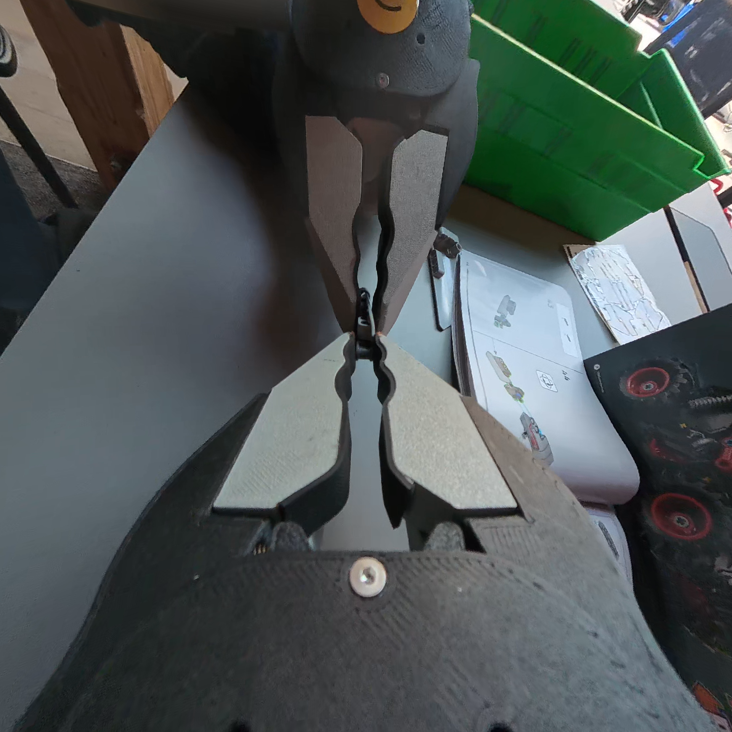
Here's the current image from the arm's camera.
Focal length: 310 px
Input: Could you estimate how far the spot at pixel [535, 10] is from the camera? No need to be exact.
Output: Somewhere near 32 cm.
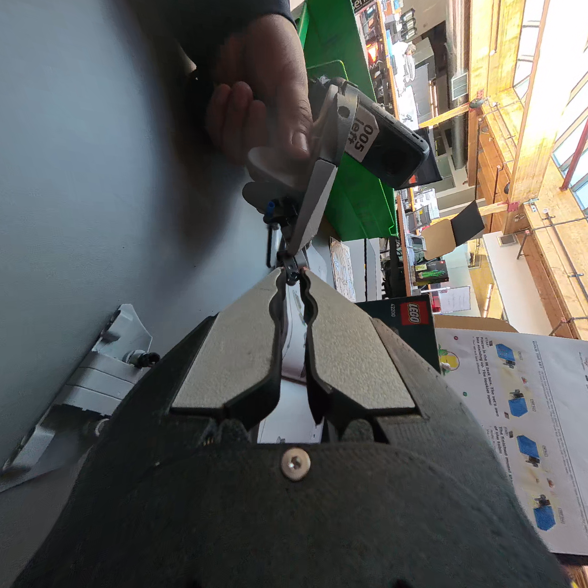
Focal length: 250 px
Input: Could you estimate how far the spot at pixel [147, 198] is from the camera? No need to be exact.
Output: Somewhere near 16 cm.
